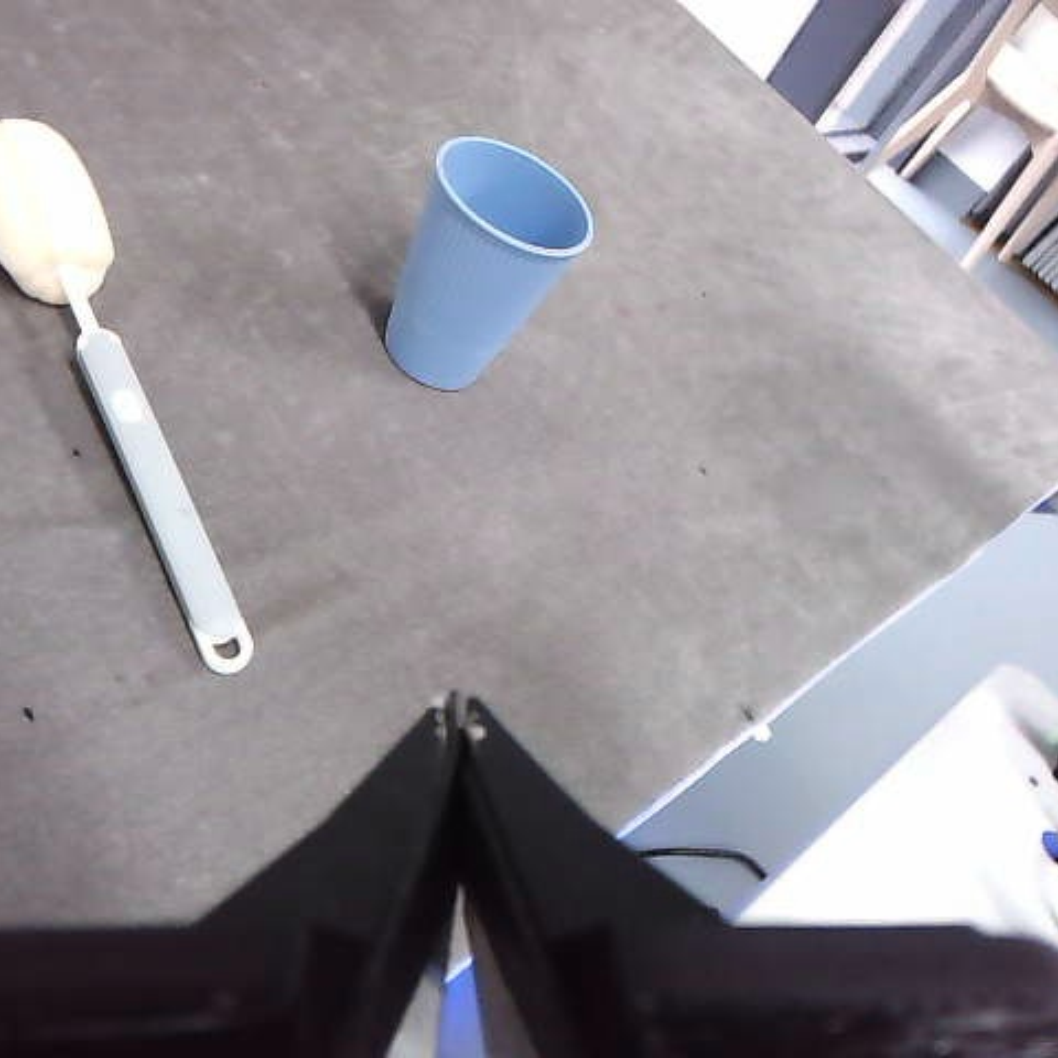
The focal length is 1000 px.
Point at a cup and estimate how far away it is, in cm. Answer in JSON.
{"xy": [481, 285], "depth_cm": 46.3}
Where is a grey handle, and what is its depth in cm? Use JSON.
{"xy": [184, 545], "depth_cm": 39.4}
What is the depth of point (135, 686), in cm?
36.2
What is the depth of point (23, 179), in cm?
43.1
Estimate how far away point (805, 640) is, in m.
0.53
